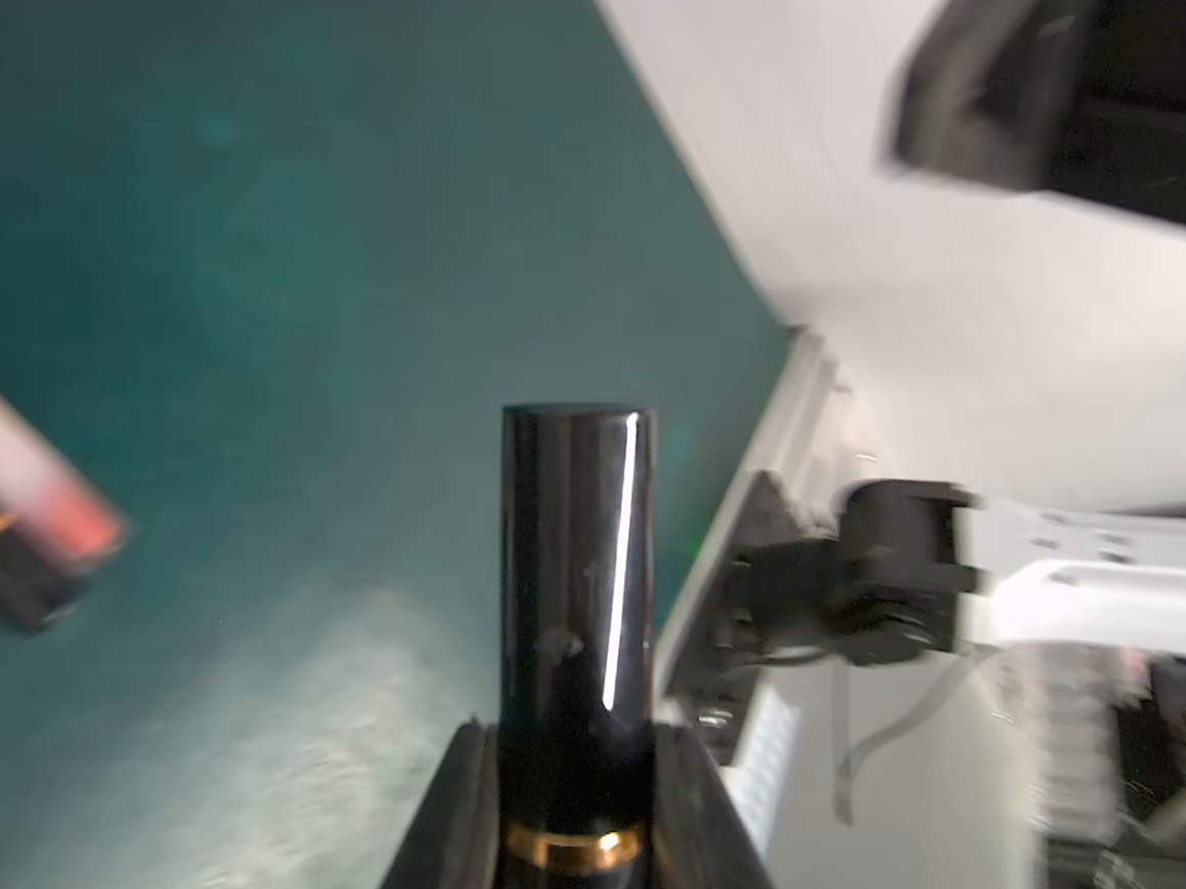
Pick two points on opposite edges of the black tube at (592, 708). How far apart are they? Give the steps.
Actual size: about 1.8 cm
Edges: (502, 708), (650, 709)
Apparent size = sqrt((650 - 502)^2 + (709 - 708)^2) = 148 px
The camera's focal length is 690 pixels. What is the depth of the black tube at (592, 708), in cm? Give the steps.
Distance from the camera = focal length * actual size / apparent size = 690 * 1.8 / 148 = 8.4 cm
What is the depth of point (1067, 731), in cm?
78.0
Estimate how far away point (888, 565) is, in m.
0.381
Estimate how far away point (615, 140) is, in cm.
52.4
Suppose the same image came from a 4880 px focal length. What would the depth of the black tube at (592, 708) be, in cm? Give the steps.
Distance from the camera = focal length * actual size / apparent size = 4880 * 1.8 / 148 = 59.4 cm
